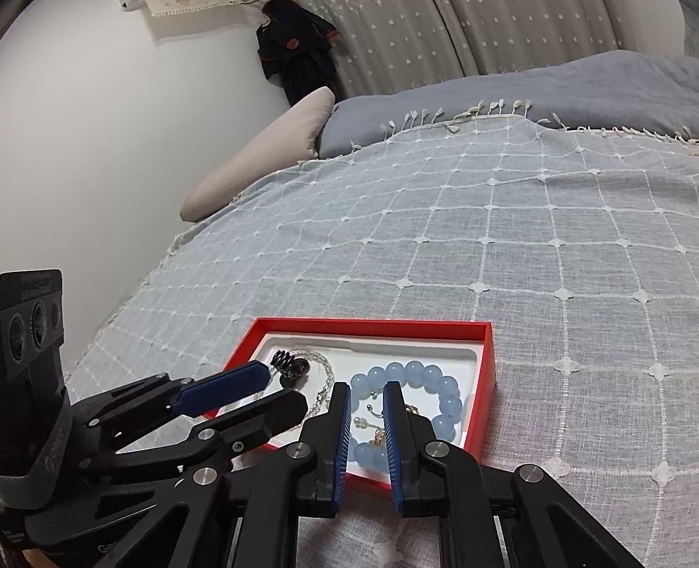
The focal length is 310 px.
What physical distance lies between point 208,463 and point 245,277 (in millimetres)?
386

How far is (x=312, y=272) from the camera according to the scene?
372 mm

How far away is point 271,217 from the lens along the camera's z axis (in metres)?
0.616

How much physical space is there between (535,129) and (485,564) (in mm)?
614

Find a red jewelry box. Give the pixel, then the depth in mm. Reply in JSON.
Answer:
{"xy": [486, 361], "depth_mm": 132}

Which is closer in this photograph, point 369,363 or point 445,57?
point 369,363

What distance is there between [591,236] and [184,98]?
1986 mm

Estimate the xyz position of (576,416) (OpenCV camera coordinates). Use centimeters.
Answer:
(13.0, 7.3, 12.8)

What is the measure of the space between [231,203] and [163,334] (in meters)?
0.564

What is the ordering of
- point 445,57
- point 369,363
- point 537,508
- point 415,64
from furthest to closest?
1. point 415,64
2. point 445,57
3. point 369,363
4. point 537,508

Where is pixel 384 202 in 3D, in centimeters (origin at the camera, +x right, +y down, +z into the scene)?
(5.1, -12.3, 44.5)

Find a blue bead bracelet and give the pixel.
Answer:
(431, 376)

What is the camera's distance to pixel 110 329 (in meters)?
0.641

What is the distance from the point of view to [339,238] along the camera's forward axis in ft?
1.348

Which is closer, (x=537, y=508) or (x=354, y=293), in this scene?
(x=537, y=508)

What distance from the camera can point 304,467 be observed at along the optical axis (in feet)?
0.226

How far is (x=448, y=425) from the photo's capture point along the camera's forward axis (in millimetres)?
127

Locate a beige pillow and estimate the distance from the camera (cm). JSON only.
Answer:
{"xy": [267, 157], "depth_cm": 86.6}

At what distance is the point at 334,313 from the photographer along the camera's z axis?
29.1 centimetres

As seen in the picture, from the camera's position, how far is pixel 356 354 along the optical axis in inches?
7.56
